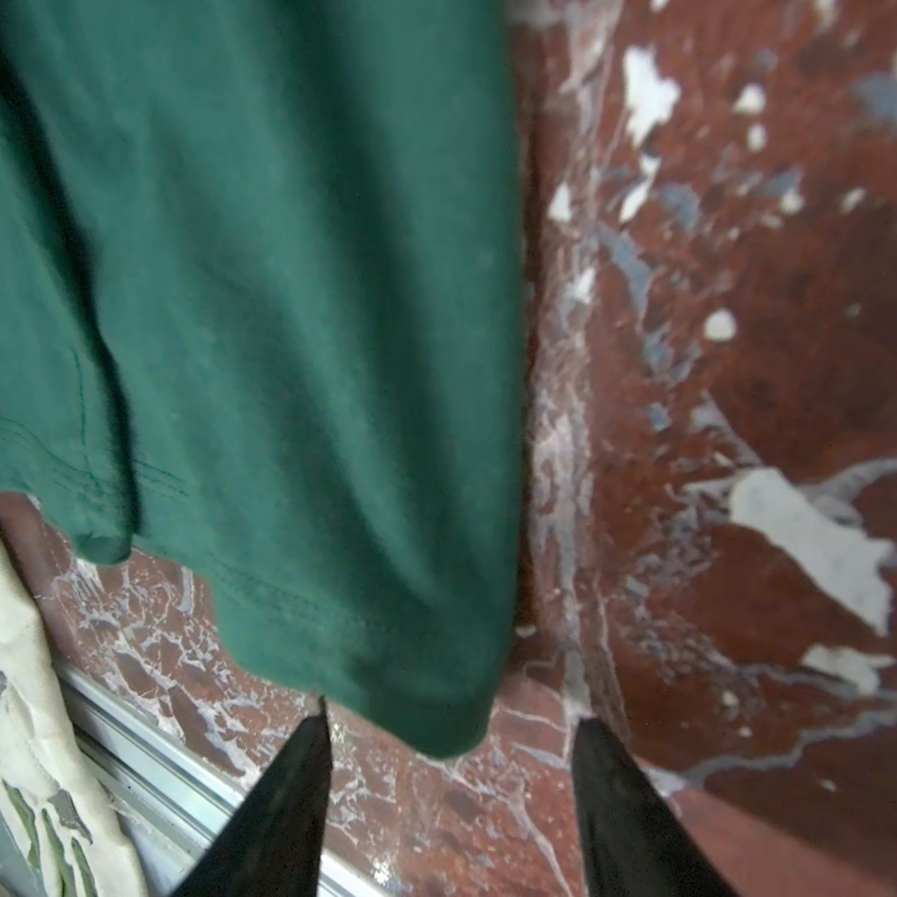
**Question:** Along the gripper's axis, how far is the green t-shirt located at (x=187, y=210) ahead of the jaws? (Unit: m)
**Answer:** 0.036m

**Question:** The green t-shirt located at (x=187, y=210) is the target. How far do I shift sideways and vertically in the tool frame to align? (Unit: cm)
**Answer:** left 4.4cm / up 8.3cm

